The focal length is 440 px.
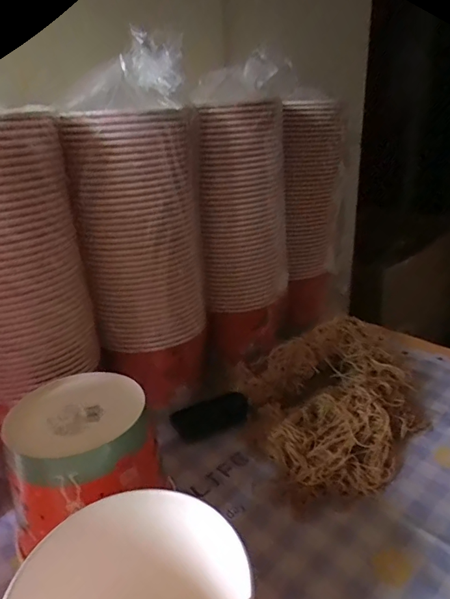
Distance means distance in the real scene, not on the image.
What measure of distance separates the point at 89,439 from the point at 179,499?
9.5cm

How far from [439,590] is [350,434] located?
0.171 metres

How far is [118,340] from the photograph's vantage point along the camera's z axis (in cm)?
58.0

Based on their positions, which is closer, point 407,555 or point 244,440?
point 407,555

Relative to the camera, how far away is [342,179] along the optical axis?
30.34 inches

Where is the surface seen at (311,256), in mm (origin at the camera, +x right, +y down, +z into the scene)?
(162, -81, 814)

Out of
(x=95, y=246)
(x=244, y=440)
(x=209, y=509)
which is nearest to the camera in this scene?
(x=209, y=509)

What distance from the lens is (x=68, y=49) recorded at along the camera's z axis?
116.3cm

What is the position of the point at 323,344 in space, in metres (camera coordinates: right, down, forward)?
(0.157, 0.072, 0.696)

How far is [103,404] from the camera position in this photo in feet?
1.437

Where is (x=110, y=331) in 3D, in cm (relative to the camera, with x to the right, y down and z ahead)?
(-15.2, 4.2, 57.5)

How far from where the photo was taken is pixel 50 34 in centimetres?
116.8

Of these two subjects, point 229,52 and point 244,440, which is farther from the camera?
point 229,52

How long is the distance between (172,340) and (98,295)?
0.373ft

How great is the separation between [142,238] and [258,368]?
0.976 ft

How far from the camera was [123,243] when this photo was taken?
0.527m

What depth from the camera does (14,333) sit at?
1.519ft

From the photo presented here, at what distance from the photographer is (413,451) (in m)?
0.567

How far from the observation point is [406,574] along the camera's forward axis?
424 millimetres

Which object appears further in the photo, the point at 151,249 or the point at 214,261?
the point at 214,261

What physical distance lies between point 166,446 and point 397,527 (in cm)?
29.7

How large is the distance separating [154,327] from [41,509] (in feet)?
0.811

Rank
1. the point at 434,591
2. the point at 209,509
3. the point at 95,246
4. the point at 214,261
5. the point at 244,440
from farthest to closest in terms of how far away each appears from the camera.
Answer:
1. the point at 214,261
2. the point at 244,440
3. the point at 95,246
4. the point at 434,591
5. the point at 209,509
